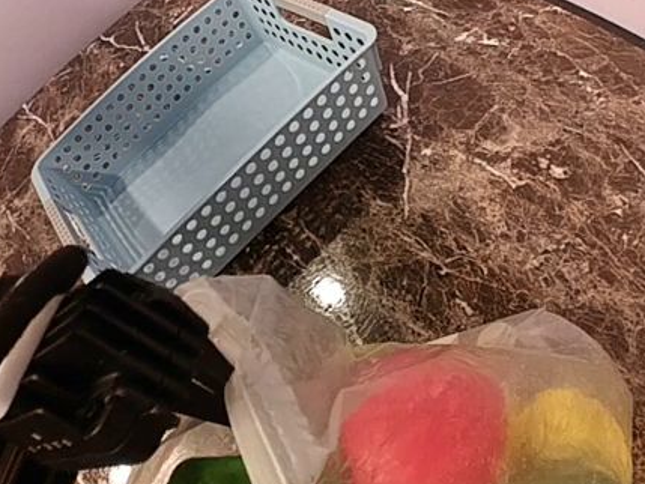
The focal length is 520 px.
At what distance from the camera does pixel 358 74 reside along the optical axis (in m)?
0.39

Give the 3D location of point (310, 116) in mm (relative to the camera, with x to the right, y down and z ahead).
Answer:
(-8, -93, 376)

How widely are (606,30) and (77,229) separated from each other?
52.6 cm

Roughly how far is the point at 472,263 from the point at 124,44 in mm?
569

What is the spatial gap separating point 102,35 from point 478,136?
590 millimetres

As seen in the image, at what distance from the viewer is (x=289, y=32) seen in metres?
0.48

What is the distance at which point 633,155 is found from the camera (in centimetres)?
35.4

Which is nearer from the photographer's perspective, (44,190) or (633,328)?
(633,328)

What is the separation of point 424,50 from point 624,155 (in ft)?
0.70

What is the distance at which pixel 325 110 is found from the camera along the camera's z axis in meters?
0.39

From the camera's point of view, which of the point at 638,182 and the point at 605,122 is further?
the point at 605,122

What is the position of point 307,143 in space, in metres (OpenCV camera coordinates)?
(-0.011, -0.076, 0.393)

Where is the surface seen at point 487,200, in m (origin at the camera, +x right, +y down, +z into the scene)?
(0.125, -0.031, 0.377)

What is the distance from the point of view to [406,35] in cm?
48.5

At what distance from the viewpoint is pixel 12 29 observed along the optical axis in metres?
0.64

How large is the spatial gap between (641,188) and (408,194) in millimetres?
186

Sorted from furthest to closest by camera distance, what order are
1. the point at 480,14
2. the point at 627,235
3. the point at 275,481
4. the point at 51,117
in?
the point at 51,117, the point at 480,14, the point at 627,235, the point at 275,481

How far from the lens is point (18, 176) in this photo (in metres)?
0.59

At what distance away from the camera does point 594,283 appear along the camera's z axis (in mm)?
323

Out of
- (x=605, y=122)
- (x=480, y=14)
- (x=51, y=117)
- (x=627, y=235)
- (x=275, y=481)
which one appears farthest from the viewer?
(x=51, y=117)

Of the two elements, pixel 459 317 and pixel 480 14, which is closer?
pixel 459 317

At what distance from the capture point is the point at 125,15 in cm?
70.0

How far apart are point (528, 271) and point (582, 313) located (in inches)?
1.93
